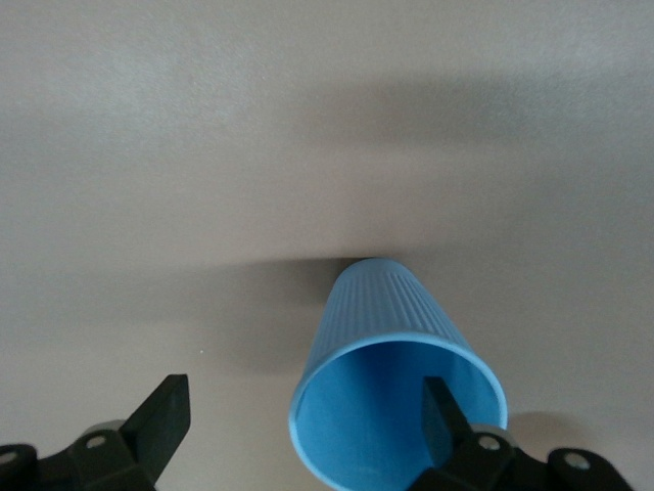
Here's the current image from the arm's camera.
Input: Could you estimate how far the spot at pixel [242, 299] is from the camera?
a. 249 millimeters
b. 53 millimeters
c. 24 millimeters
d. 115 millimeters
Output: a
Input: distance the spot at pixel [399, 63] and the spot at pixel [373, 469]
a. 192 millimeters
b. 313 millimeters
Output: a
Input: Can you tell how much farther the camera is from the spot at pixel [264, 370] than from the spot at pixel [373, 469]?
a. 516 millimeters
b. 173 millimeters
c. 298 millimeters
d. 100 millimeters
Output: d
